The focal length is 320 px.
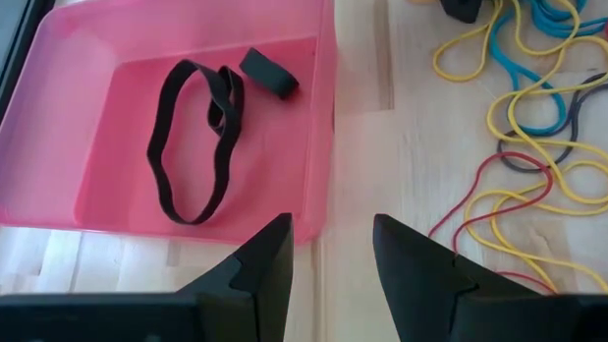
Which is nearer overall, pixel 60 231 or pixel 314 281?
pixel 314 281

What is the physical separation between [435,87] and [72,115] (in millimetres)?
312

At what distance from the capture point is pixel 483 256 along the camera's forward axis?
0.181 meters

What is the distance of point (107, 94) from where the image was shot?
0.316 metres

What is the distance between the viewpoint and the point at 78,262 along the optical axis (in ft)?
0.882

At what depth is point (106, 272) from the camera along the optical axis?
25.7cm

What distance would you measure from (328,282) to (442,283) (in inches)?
5.88

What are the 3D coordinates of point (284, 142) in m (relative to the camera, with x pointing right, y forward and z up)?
(-0.015, 0.242, 0.021)

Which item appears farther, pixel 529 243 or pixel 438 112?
pixel 438 112

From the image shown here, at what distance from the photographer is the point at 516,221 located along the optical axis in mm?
182

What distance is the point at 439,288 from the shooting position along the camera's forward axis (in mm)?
64

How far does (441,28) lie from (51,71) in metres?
0.324

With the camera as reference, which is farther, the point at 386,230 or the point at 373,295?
the point at 373,295

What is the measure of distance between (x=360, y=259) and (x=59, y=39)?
0.317 meters

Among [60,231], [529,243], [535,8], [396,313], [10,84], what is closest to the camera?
[396,313]

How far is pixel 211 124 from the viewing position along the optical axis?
25.6 centimetres

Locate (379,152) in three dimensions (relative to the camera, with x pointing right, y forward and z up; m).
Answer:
(0.052, 0.218, 0.012)

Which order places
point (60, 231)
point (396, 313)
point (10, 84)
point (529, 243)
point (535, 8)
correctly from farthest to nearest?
1. point (10, 84)
2. point (60, 231)
3. point (535, 8)
4. point (529, 243)
5. point (396, 313)

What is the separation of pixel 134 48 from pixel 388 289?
0.322 meters

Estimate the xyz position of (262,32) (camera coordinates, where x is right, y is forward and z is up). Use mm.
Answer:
(-35, 268, 116)

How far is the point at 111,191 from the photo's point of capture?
280mm

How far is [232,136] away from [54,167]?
16.7 centimetres

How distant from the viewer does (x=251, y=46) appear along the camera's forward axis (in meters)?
0.277
